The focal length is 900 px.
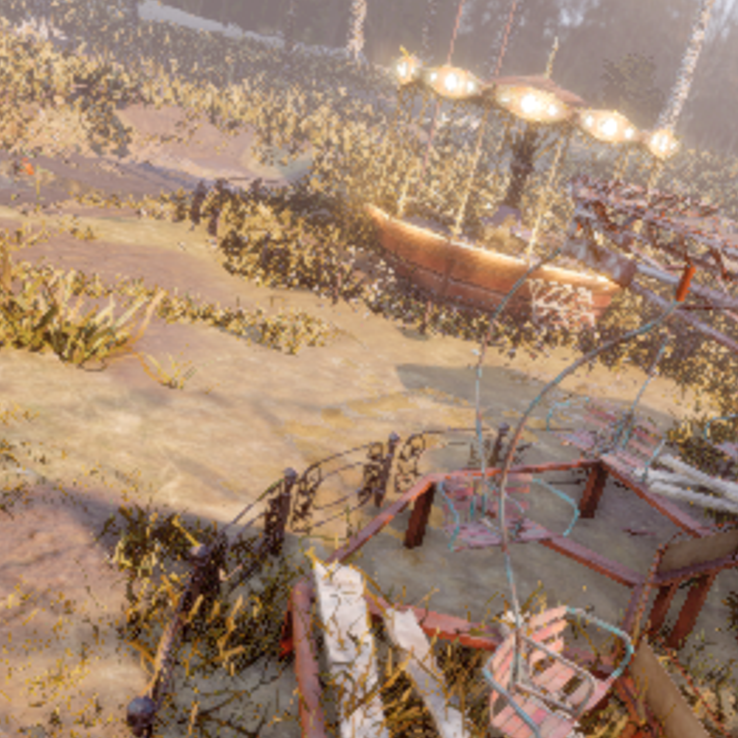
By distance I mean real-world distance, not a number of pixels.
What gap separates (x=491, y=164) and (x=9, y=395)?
48.1m

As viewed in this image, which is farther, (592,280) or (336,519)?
(592,280)

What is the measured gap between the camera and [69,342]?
41.5 ft

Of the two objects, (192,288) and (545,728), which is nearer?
(545,728)

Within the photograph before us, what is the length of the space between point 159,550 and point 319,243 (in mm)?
16889

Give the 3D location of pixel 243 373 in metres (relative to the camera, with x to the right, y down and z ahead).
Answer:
(-1.89, 0.18, 14.38)

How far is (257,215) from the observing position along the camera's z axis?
80.8 feet

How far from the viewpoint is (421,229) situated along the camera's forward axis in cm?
2419

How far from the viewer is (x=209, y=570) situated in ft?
24.4

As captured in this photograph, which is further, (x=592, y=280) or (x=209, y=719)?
(x=592, y=280)

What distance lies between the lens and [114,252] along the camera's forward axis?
19.7 meters

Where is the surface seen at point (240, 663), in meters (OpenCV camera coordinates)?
(-0.99, 2.30, 6.79)

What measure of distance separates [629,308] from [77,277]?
15.5 metres

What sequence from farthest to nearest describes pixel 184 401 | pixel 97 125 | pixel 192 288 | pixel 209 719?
pixel 97 125, pixel 192 288, pixel 184 401, pixel 209 719

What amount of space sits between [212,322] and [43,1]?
59.8 meters

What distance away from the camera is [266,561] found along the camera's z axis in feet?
28.3

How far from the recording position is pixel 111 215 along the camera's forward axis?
81.1 feet

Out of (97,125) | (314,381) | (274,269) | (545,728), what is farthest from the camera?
(97,125)

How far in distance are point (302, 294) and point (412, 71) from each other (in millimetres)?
7435

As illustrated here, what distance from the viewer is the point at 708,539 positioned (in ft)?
29.1

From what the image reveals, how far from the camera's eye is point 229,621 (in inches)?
276

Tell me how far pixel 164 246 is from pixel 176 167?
56.4ft

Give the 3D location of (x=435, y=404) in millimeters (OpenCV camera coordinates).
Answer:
(1139, 677, 15208)
